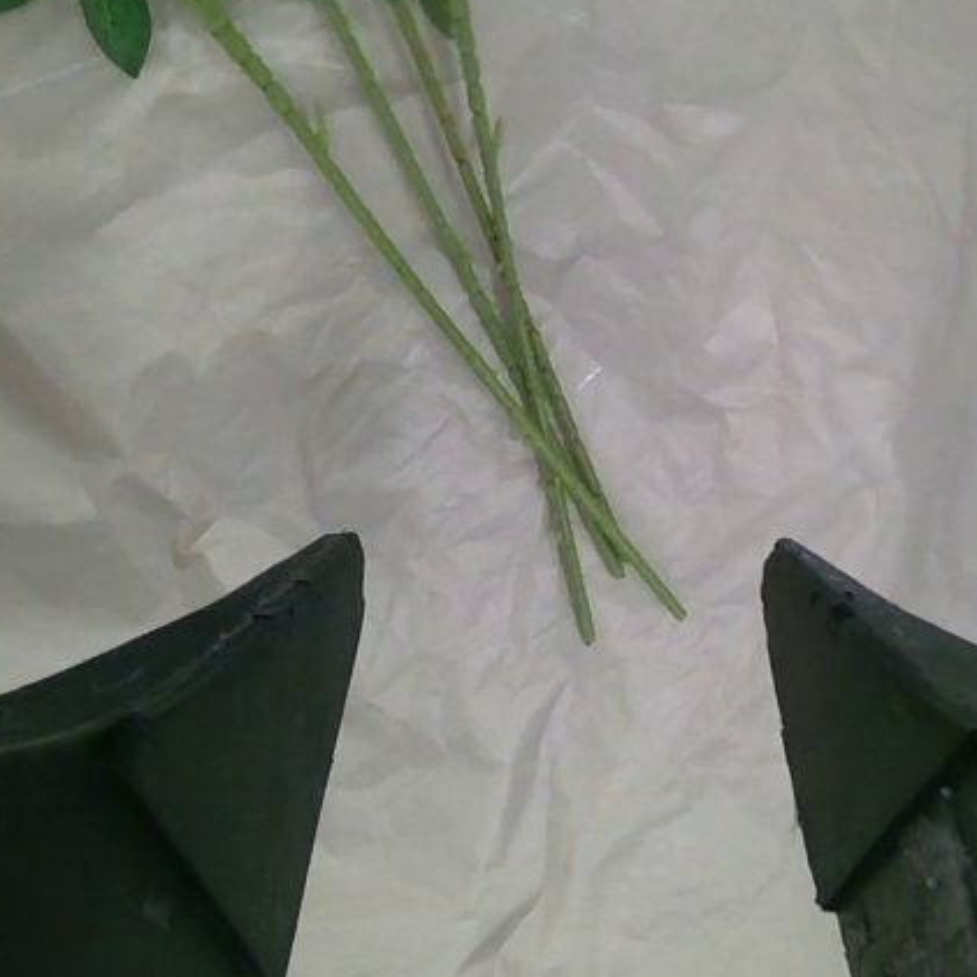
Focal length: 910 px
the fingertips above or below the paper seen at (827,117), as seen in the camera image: below
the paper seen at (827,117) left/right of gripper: right
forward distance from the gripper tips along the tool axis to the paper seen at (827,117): 24.9 cm
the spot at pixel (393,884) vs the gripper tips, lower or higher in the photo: lower
